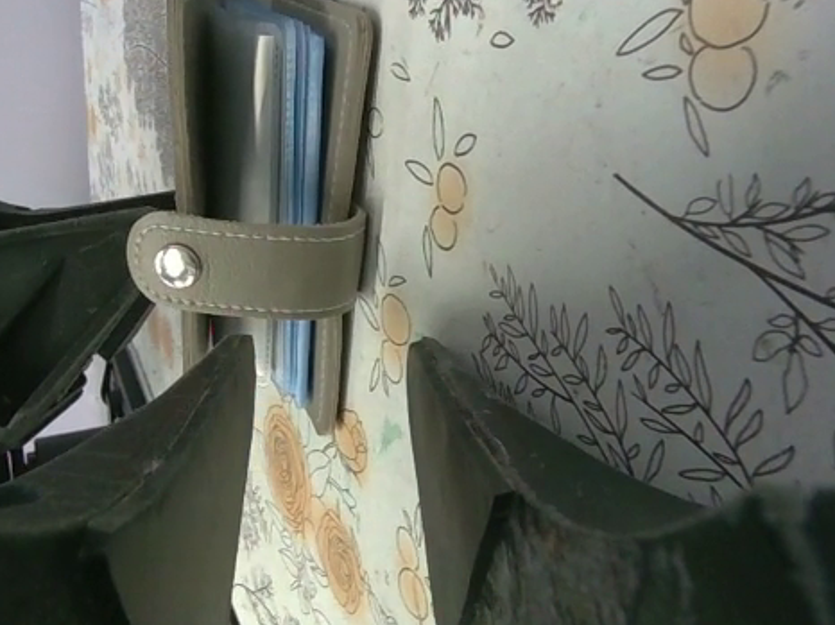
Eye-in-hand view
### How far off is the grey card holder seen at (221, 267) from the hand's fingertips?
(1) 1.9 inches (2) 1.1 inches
(2) 1.1 inches

